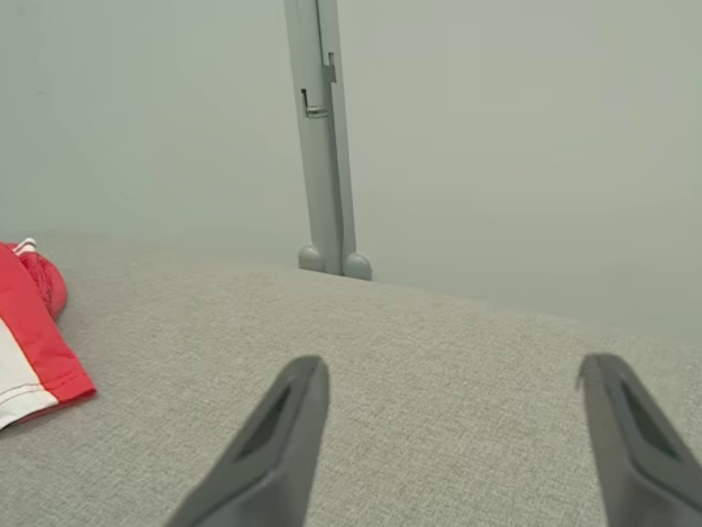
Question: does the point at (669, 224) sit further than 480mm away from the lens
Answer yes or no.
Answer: yes

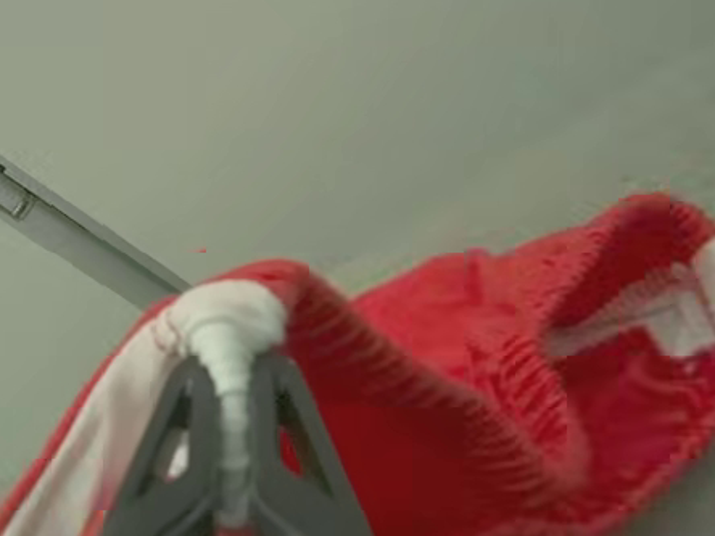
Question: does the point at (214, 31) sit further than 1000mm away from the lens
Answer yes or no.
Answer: no

